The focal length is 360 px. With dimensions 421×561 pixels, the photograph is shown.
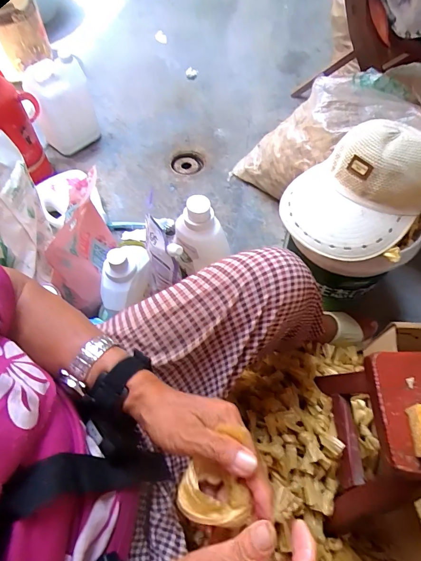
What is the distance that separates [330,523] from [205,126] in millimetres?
1178

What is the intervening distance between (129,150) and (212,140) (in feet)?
0.937

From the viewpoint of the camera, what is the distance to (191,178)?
3.810 feet

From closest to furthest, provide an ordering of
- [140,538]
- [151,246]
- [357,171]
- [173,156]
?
[140,538], [357,171], [151,246], [173,156]

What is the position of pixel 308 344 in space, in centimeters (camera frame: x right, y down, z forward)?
(19.1, 12.4, 70.0)

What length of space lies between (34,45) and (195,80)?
0.567m

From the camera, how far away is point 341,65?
1.200 m

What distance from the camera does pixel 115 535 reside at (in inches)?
12.74

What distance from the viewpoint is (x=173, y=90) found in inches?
54.17

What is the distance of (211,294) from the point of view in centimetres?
41.3

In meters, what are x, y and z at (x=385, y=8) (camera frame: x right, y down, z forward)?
(0.409, -0.638, 0.842)

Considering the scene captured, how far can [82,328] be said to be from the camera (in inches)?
14.23

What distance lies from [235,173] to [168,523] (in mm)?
914

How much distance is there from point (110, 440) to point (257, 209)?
777 mm

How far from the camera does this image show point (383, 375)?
1.220 ft

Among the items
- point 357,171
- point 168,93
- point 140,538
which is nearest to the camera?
point 140,538

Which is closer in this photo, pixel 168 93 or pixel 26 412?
pixel 26 412

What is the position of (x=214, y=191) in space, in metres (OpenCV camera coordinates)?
(0.012, -0.263, 1.069)

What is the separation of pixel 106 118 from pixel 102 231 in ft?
2.183

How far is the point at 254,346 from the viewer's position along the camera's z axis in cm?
41.9

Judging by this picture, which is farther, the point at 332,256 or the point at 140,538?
the point at 332,256

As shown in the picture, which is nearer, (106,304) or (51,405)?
(51,405)

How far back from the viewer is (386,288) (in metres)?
0.938
